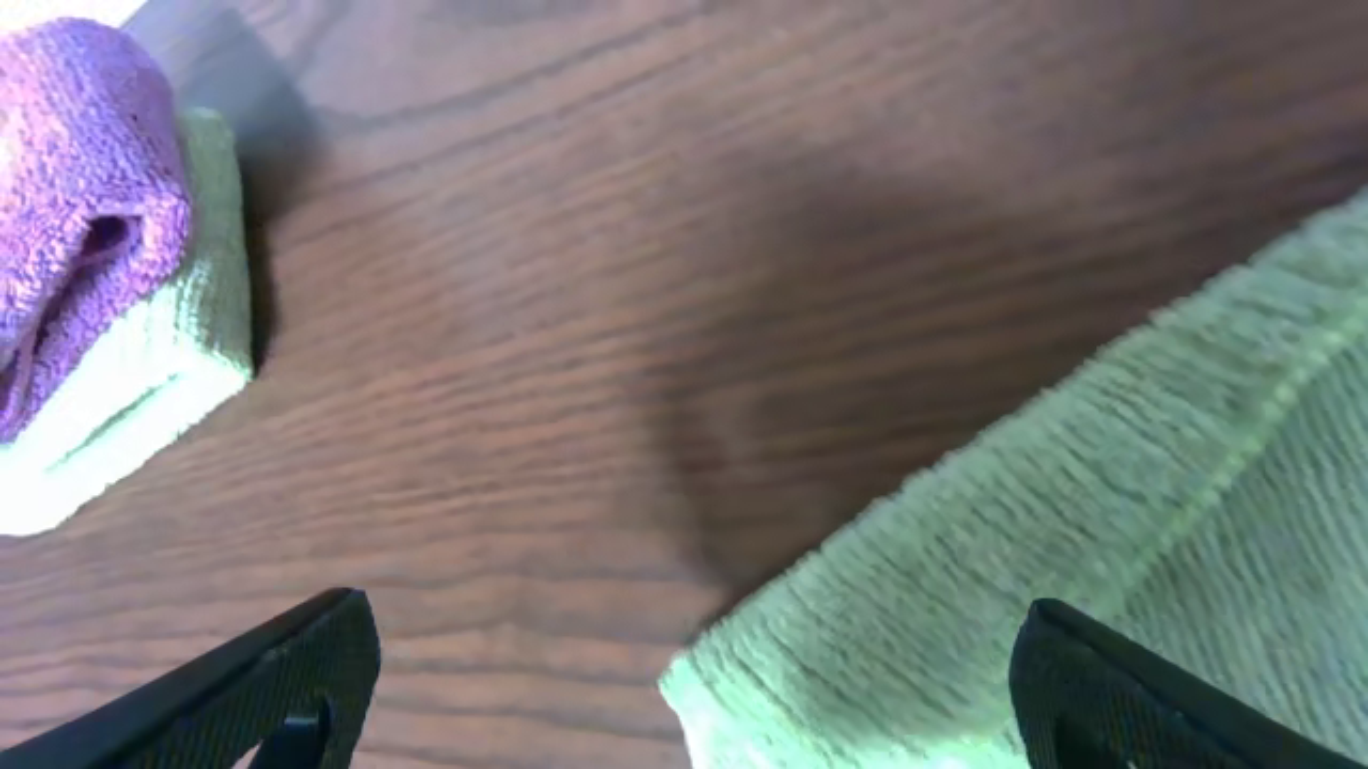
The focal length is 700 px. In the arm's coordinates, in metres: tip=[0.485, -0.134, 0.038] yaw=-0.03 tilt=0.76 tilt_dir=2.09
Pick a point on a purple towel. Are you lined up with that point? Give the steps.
Purple towel: at (92, 171)
Spot straight below the gripper: (768, 602)
Offset right in the picture: about -0.165 m
Offset up in the picture: about 0.101 m
Picture right, in the arm's axes = (cos(yaw), sin(yaw)) = (cos(-0.03), sin(-0.03)) = (1.000, -0.030)
Picture up, in the arm's axes = (-sin(yaw), cos(yaw)) = (0.030, 1.000)
Move = offset right * picture right + offset up * picture up = -0.165 * (1.000, -0.030) + 0.101 * (0.030, 1.000) = (-0.162, 0.106) m
Goal = tip + move = (0.485, -0.134) + (-0.162, 0.106) = (0.323, -0.028) m
Length of the move = sqrt((-0.162)^2 + 0.106^2) = 0.194 m
Lined up (within 0.02 m)? 0.194 >= 0.02, so no
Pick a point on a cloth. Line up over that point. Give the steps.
Cloth: at (163, 366)
Spot straight below the gripper: (768, 602)
Offset right in the picture: about -0.186 m
Offset up in the picture: about 0.057 m
Picture right, in the arm's axes = (cos(yaw), sin(yaw)) = (cos(-0.03), sin(-0.03)) = (1.000, -0.030)
Picture up, in the arm's axes = (-sin(yaw), cos(yaw)) = (0.030, 1.000)
Move = offset right * picture right + offset up * picture up = -0.186 * (1.000, -0.030) + 0.057 * (0.030, 1.000) = (-0.184, 0.063) m
Goal = tip + move = (0.485, -0.134) + (-0.184, 0.063) = (0.301, -0.071) m
Length of the move = sqrt((-0.184)^2 + 0.063^2) = 0.194 m
Already lined up (within 0.02 m)? 0.194 >= 0.02, so no
